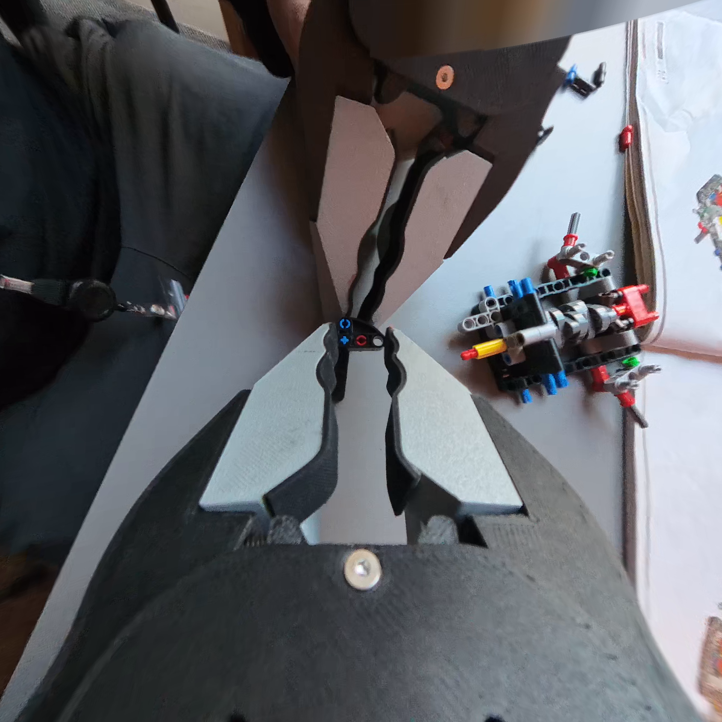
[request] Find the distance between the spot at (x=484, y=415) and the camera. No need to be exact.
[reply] 9 cm
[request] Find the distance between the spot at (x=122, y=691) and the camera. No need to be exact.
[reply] 4 cm
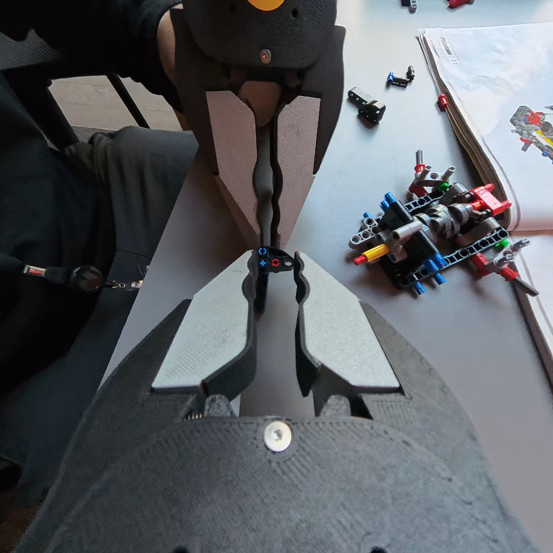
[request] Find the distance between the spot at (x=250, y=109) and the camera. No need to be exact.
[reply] 13 cm
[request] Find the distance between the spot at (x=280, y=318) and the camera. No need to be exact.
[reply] 16 cm
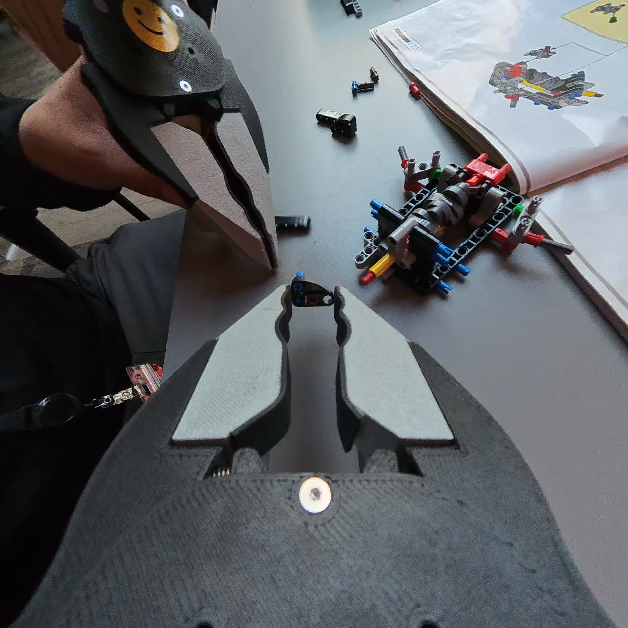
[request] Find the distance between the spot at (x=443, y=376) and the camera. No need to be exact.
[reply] 8 cm
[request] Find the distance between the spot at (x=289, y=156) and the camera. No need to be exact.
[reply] 24 cm
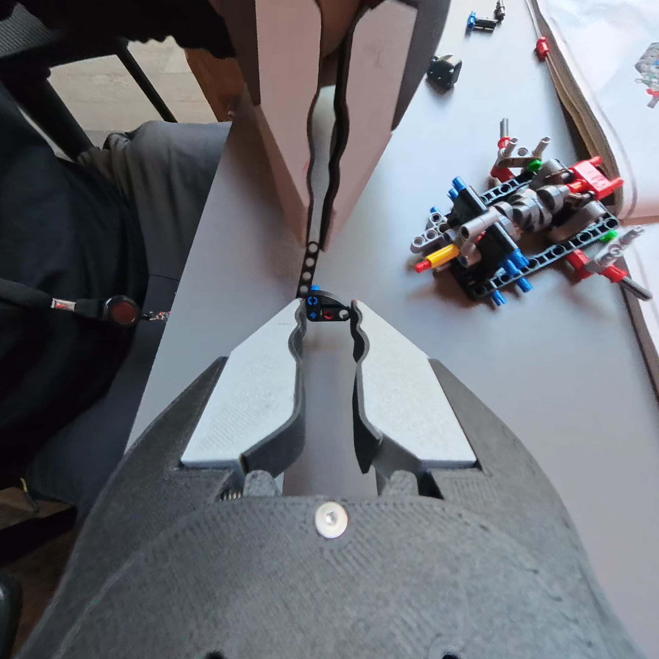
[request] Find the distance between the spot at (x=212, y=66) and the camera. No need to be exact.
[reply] 82 cm
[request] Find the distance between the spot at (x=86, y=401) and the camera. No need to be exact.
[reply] 28 cm
